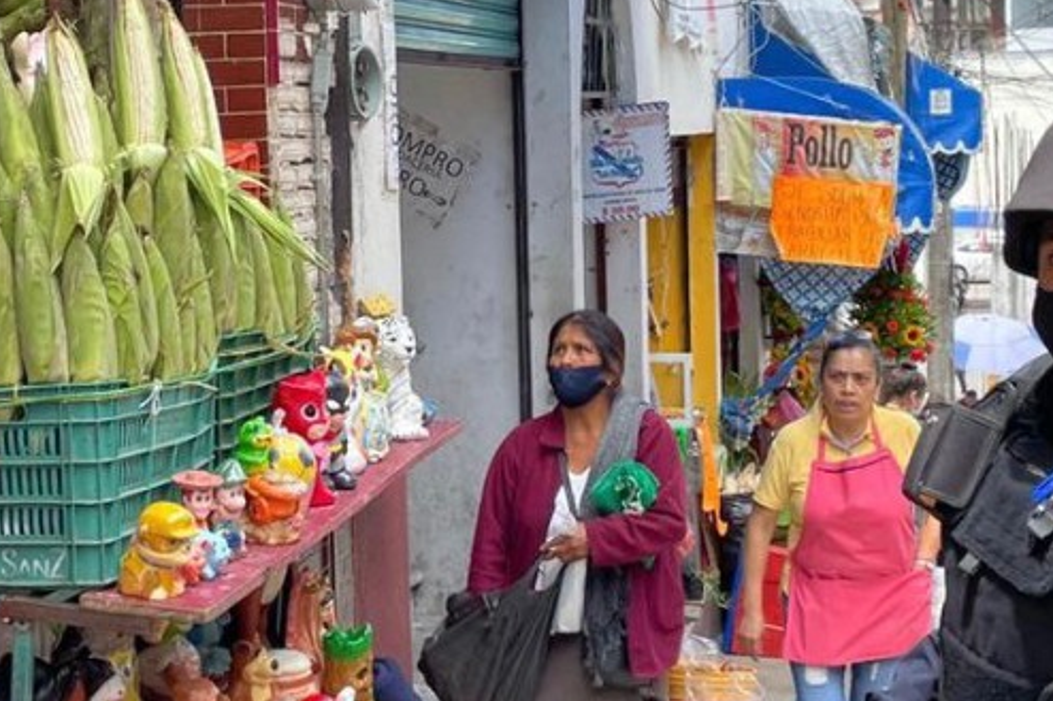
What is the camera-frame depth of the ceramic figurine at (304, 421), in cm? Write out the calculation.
Edge pixels: (295, 372), (313, 507)
True size parallel to the image plane ~ 37.2 cm
Apparent size = sqrt((313 - 295)**2 + (507 - 372)**2) = 136 px
Focal length ~ 2000 px
Depth = focal length * true size / apparent size = 2000 * 37.2 / 136 = 547.1 cm
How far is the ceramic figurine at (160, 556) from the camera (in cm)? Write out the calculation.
Edge pixels: (161, 499), (161, 601)
True size parallel to the image plane ~ 22.4 cm
Apparent size = 601 - 499 = 102 px
Depth = focal length * true size / apparent size = 2000 * 22.4 / 102 = 439.2 cm
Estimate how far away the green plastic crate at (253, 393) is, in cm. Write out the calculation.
Edge pixels: (311, 339), (214, 451)
True size parallel to the image plane ~ 39.6 cm
Apparent size = sqrt((311 - 214)**2 + (451 - 339)**2) = 148 px
Depth = focal length * true size / apparent size = 2000 * 39.6 / 148 = 535.1 cm
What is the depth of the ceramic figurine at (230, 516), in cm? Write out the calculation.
Edge pixels: (229, 460), (227, 561)
True size parallel to the image plane ~ 24.8 cm
Apparent size = sqrt((229 - 227)**2 + (561 - 460)**2) = 101 px
Depth = focal length * true size / apparent size = 2000 * 24.8 / 101 = 491.1 cm
